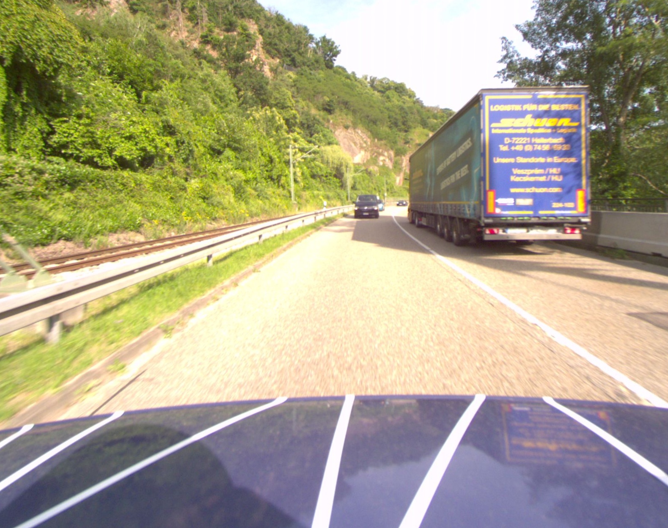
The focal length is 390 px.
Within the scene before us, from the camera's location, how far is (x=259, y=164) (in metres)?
38.3

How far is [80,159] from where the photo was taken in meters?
18.9

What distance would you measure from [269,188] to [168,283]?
31.7m

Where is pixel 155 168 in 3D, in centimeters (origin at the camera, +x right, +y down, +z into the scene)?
(-1188, -646, 2561)

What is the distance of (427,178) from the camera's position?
1595cm

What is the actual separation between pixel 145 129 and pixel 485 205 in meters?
18.9

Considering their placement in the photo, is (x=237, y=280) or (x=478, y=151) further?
(x=478, y=151)

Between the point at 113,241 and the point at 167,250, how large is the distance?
3.67 m

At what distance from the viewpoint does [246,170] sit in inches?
1397

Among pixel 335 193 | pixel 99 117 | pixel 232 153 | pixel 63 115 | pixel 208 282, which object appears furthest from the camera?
pixel 335 193

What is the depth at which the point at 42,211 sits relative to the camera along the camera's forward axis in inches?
492

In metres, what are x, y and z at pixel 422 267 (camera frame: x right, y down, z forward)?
(2.13, 0.06, 9.20)

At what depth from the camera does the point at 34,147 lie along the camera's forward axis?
16.9 metres

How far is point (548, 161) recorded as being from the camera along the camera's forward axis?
7.37 metres

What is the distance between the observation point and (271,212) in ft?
107

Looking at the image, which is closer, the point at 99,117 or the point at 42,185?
the point at 42,185

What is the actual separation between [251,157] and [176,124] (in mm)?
13358

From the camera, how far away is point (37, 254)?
11.8m

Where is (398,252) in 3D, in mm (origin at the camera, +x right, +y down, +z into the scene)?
(1996, -380, 11780)

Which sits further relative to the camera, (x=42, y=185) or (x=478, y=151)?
(x=42, y=185)

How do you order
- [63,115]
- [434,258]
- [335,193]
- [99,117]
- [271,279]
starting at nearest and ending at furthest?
[271,279], [434,258], [63,115], [99,117], [335,193]

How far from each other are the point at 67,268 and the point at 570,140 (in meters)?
12.4

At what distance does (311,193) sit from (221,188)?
27.4 meters
